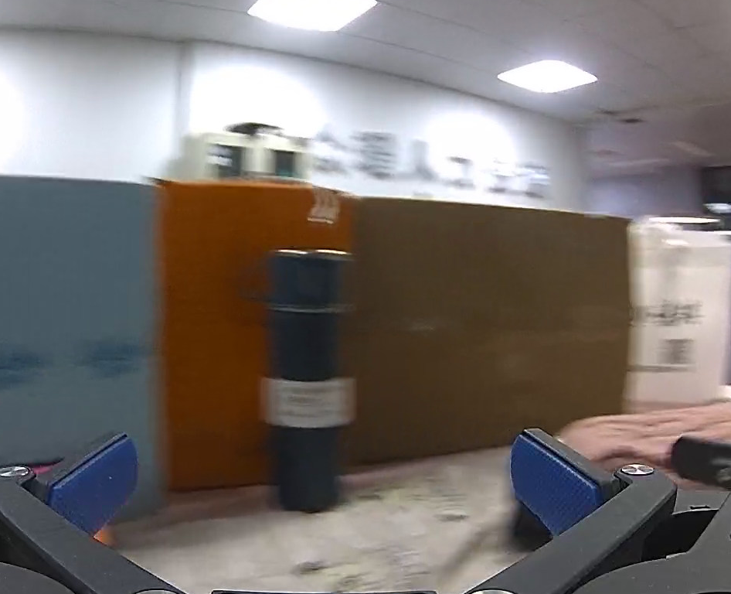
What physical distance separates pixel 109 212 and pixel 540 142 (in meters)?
5.928

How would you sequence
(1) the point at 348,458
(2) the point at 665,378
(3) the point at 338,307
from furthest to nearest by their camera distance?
(2) the point at 665,378
(1) the point at 348,458
(3) the point at 338,307

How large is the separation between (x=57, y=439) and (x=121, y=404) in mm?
60

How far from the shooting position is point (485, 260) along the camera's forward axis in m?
0.634

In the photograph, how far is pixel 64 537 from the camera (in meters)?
0.070

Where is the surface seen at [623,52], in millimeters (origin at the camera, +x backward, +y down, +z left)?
(-3960, -1913, -2068)

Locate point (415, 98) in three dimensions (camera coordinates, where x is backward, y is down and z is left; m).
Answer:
(-4.900, -1.751, -0.456)

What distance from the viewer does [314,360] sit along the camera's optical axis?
0.468 m

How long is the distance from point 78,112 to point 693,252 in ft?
12.448

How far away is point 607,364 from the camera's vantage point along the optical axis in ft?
2.320

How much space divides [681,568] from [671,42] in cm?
462.3

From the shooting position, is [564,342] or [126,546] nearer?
[126,546]

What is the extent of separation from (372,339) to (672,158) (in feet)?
21.214

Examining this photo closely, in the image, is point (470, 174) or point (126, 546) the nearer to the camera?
point (126, 546)

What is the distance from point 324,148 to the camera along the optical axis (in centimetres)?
441.9

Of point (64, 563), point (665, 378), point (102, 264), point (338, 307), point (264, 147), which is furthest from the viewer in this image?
point (264, 147)

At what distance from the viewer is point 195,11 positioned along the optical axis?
338.7 cm

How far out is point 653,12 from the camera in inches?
124.92

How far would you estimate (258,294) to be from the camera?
50.1 centimetres

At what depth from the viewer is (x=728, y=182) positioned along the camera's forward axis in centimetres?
569.3

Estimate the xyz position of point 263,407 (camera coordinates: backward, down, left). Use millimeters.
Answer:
(-518, 101, 93)

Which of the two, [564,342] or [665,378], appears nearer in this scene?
[564,342]

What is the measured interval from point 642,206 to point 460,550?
6603mm
